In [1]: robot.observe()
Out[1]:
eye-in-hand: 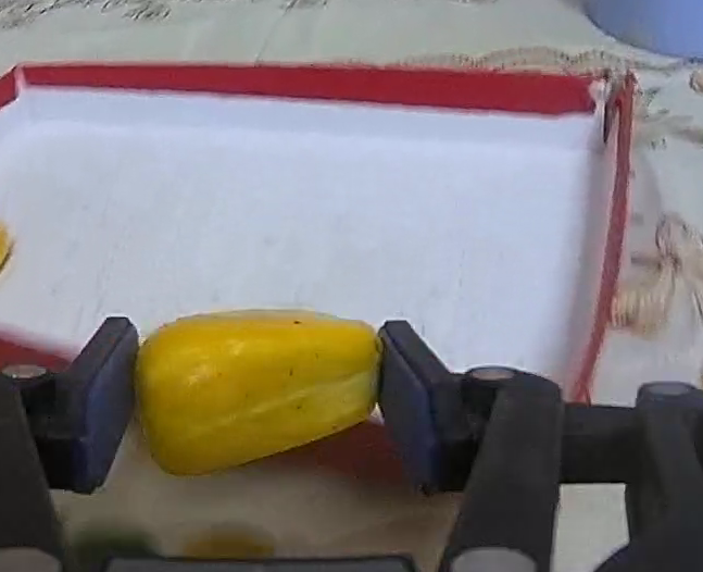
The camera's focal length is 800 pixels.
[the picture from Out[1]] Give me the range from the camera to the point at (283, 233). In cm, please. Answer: 31.4 cm
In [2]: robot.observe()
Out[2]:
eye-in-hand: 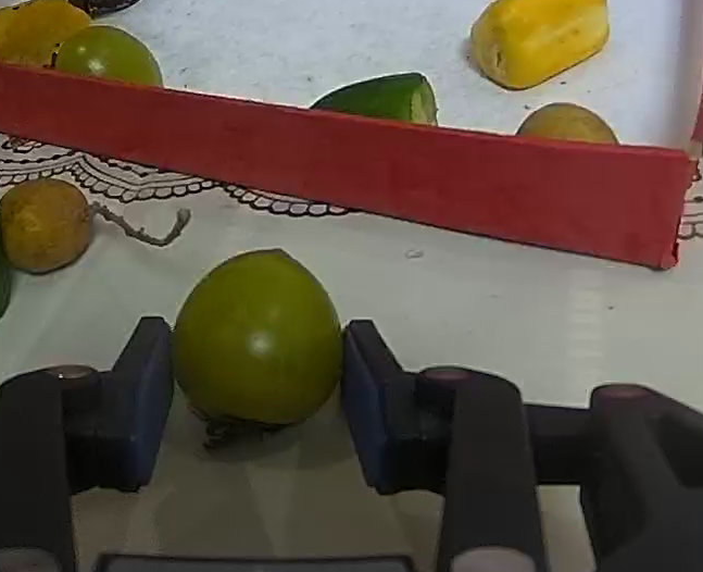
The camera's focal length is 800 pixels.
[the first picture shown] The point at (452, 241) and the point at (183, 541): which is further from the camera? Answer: the point at (452, 241)
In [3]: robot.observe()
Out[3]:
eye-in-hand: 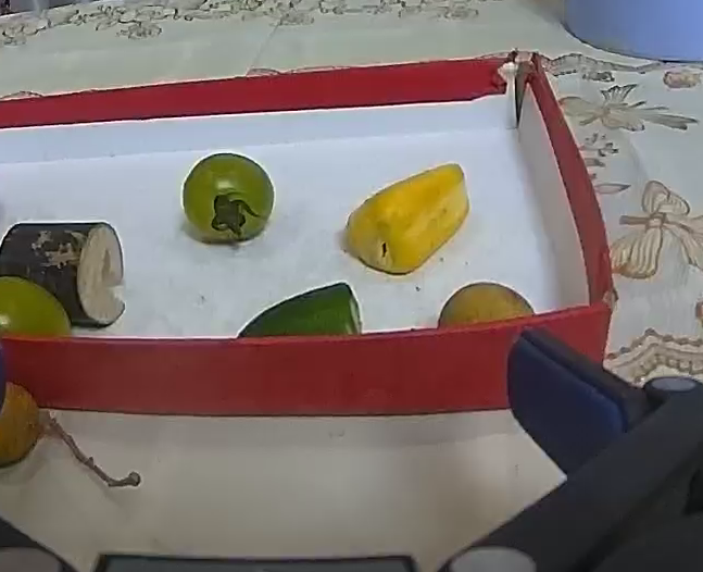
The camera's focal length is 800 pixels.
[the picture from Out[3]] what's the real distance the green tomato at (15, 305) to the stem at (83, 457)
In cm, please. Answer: 5.4 cm
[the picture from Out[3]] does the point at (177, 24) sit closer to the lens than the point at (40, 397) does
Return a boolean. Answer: false
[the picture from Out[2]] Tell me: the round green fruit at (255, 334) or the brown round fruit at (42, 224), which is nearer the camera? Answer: the round green fruit
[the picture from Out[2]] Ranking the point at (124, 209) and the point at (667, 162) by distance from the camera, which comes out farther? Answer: the point at (124, 209)
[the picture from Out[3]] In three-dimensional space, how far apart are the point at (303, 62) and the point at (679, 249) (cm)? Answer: 28.6 cm
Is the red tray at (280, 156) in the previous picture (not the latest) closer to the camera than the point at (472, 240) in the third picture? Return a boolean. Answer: true
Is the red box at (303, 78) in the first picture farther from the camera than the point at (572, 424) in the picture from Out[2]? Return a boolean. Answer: true
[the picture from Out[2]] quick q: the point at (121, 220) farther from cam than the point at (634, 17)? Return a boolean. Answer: false
